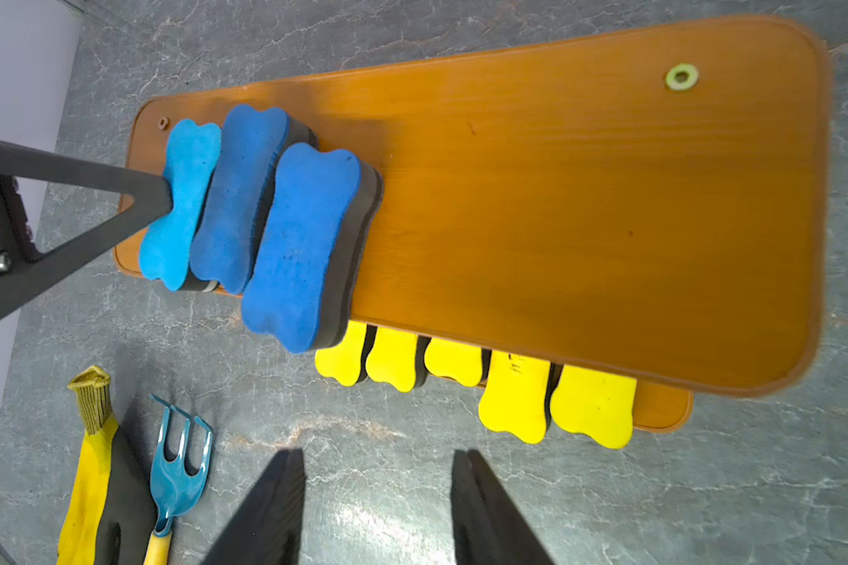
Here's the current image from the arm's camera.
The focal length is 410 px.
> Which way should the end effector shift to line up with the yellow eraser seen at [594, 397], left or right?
I'm going with right.
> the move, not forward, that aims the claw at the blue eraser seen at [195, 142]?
The move is 0.080 m left and 0.045 m up.
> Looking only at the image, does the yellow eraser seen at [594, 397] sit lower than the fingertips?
No.
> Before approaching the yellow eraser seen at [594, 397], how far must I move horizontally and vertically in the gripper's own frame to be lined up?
The sideways and vertical offset from the gripper's axis to the yellow eraser seen at [594, 397] is 0.116 m right and 0.075 m down.
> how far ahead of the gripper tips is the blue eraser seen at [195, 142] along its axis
Close to 0.117 m.
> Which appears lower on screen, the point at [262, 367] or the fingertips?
In the frame, the fingertips appear lower than the point at [262, 367].
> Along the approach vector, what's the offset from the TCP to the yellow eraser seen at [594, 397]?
About 0.098 m, forward only.
